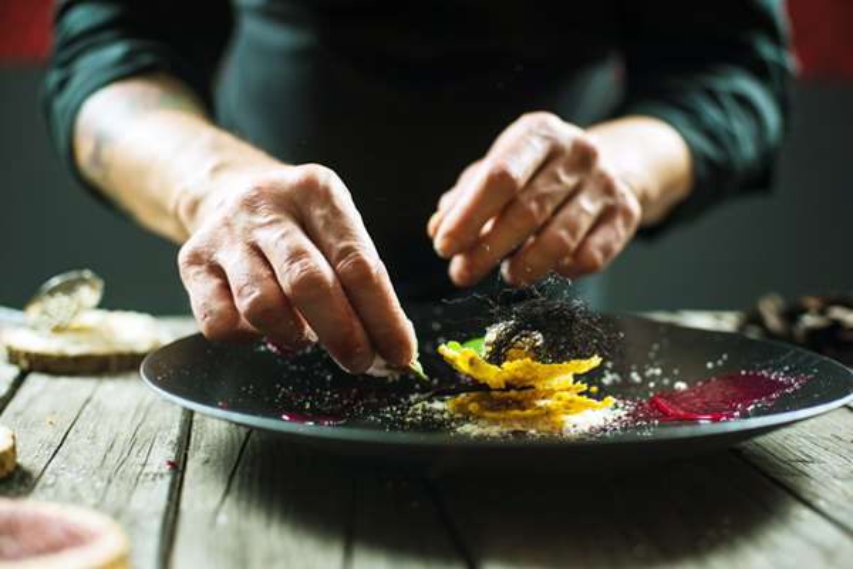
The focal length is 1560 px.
Q: How do the spot at (x=94, y=366) and the yellow garnish at pixel (x=523, y=389) compare, which is closer to the camera?
A: yellow garnish at pixel (x=523, y=389)
Q: Say the depth of the spot at (x=122, y=127). (in inches)
A: 37.1
Q: Estimate the distance between the camera and the spot at (x=590, y=205). (in inches)
A: 34.0
Q: How far is the spot at (x=215, y=289) from where the picture was taken? (in inches)
A: 27.4
Q: So how far is the spot at (x=94, y=366) from the yellow garnish at pixel (x=523, y=389)? (in inches)
A: 10.4
